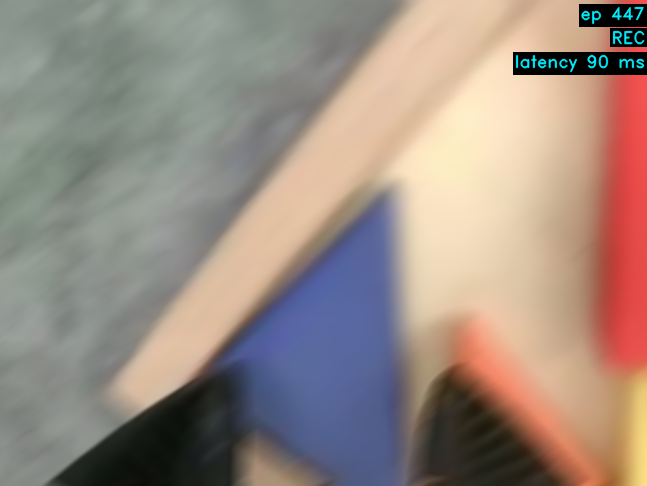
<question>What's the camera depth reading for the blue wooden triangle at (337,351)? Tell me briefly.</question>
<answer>Around 5.2in.</answer>
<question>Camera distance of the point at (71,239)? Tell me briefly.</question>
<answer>The depth is 5.3in.</answer>
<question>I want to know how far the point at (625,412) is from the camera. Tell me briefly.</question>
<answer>The point at (625,412) sits about 5.3in away.</answer>
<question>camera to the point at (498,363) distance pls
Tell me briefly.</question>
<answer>About 5.3in.</answer>
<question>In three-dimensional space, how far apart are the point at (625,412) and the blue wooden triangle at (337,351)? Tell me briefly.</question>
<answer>The distance is about 2.0in.</answer>
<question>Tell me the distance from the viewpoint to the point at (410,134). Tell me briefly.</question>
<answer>Somewhere near 4.6in.</answer>
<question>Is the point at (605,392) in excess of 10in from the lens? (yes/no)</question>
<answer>No.</answer>
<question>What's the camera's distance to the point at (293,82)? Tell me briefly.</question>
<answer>About 4.7in from the camera.</answer>
